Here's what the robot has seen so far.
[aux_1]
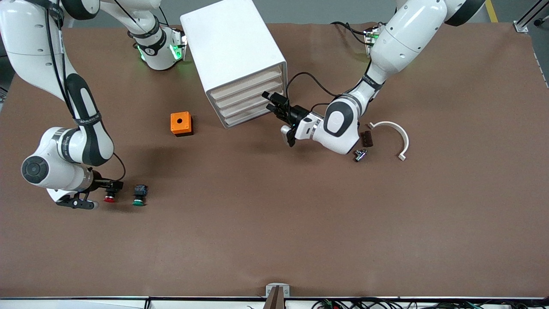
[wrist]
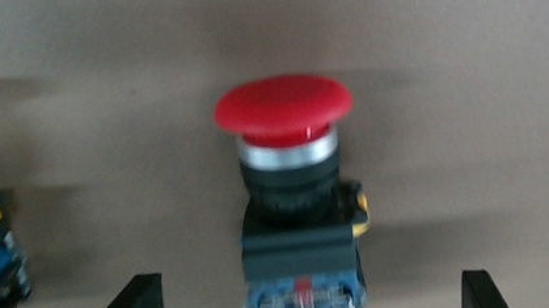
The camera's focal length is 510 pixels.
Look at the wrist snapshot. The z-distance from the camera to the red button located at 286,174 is 5.8 inches.
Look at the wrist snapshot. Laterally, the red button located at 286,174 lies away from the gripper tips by 0.3 inches left.
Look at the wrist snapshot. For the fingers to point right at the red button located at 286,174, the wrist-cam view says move up.
